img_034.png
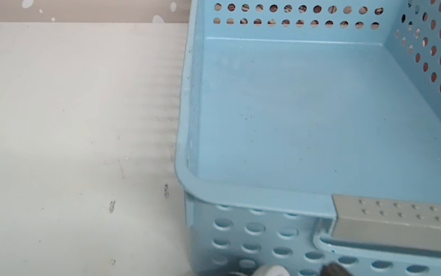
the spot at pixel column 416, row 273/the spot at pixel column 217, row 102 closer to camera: spot at pixel column 416, row 273
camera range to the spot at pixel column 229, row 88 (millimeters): 355
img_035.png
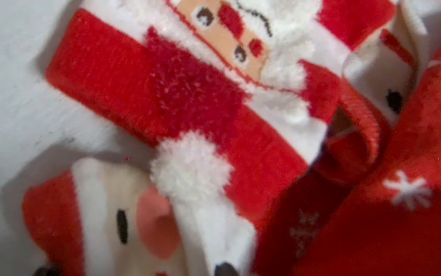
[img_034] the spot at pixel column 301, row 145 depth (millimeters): 311
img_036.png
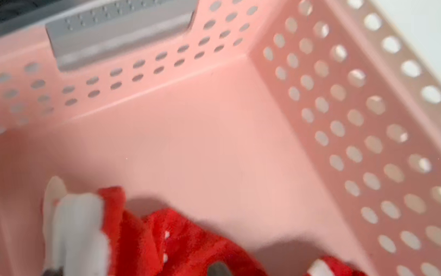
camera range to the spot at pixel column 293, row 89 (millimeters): 248
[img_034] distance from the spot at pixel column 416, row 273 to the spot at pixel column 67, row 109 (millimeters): 262
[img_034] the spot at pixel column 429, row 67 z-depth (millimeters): 357
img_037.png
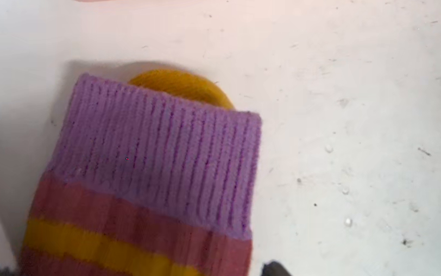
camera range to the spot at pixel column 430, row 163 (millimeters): 195
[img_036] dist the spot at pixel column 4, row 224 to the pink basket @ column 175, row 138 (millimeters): 112
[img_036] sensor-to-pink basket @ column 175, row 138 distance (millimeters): 238
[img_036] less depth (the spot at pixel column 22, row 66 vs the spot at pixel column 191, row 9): spot at pixel column 22, row 66
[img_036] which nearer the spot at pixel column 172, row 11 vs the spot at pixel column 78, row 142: spot at pixel column 172, row 11
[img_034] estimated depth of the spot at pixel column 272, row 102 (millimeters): 347
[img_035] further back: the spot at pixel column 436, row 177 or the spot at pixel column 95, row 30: spot at pixel column 436, row 177
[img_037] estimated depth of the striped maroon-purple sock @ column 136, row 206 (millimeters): 135
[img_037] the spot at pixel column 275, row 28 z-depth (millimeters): 179
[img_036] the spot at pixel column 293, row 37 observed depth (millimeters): 230
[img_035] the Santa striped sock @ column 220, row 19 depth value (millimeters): 110
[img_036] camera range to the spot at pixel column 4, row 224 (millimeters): 194
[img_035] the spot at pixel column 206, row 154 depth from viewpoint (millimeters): 101
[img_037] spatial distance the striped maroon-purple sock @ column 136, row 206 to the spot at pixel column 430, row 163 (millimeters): 136
